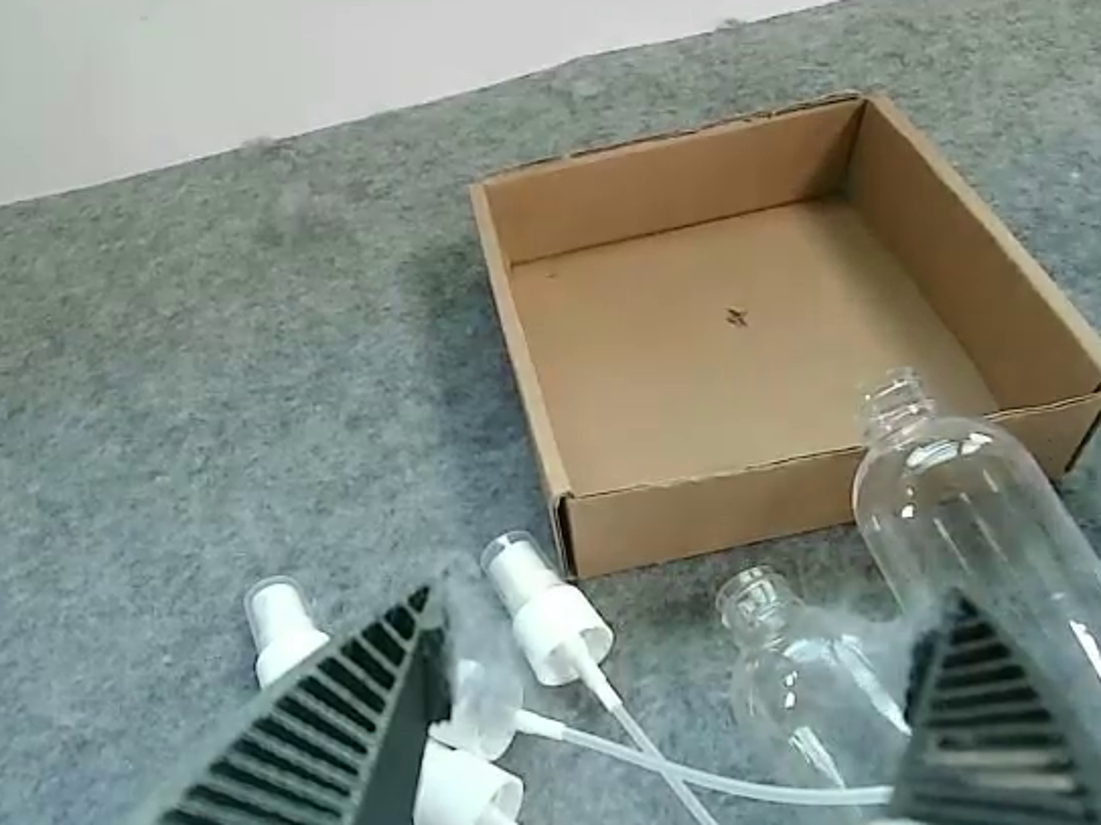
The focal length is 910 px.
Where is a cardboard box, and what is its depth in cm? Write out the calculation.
Pixel: (528, 361)
Edge pixels: (516, 383), (1036, 265)
Size in the image = √((1036 - 516)² + (383 - 265)²) = 533 px
Physical size ≈ 15.1 cm
Depth = focal length × physical size / size in the image = 910 × 15.1 / 533 = 25.8 cm
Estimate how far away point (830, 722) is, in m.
0.23
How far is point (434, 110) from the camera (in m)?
0.44
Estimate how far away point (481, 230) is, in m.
0.31
